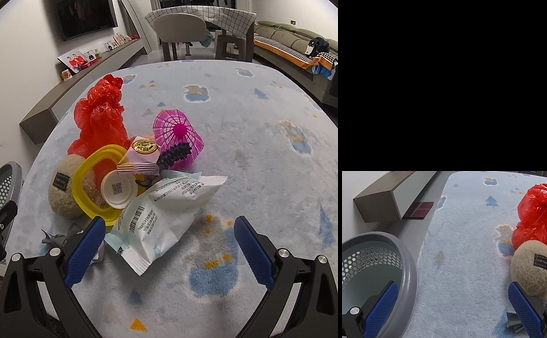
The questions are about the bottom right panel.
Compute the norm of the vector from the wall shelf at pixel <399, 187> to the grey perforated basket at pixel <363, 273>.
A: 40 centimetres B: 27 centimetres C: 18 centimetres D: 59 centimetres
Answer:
D
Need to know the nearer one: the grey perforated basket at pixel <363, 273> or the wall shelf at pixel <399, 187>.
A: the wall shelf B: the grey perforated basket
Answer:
B
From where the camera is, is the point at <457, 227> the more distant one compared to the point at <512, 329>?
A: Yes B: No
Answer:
A
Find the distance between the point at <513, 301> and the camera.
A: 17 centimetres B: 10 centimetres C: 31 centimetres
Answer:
B
